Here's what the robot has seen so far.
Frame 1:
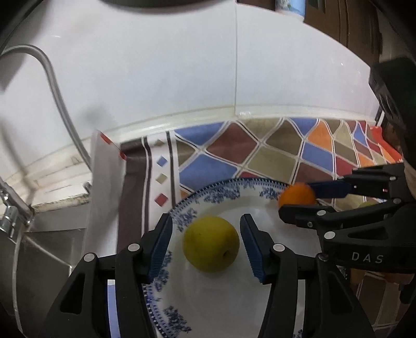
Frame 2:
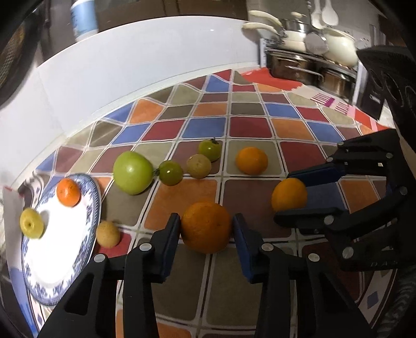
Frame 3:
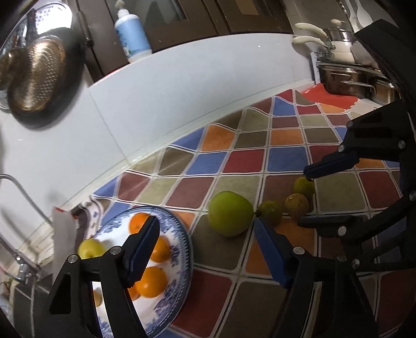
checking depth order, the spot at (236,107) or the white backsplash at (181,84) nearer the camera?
white backsplash at (181,84)

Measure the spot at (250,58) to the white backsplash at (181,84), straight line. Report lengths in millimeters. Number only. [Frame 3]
212

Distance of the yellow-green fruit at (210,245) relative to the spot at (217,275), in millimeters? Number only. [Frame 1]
47

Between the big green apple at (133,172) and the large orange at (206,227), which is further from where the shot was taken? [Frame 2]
big green apple

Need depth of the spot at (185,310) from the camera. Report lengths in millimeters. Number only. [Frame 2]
90

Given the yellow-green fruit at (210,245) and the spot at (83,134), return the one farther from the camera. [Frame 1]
spot at (83,134)

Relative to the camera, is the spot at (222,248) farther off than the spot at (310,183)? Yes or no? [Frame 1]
No.

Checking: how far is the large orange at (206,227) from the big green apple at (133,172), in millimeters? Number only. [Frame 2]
99

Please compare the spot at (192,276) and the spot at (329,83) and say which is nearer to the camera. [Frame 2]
spot at (192,276)

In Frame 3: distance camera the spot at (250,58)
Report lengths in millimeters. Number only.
359

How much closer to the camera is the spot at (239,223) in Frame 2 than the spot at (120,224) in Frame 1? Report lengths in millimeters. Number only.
69

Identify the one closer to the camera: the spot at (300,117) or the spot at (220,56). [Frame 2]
spot at (300,117)

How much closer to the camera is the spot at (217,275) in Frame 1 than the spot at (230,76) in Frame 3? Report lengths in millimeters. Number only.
233

